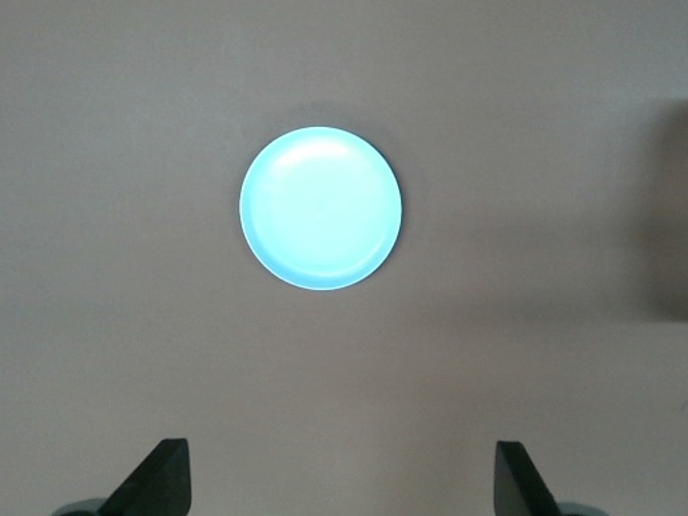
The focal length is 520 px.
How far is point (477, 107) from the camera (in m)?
0.576
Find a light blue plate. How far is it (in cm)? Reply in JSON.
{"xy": [321, 205], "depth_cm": 60.0}
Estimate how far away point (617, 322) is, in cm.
62.1
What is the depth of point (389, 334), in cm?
63.7
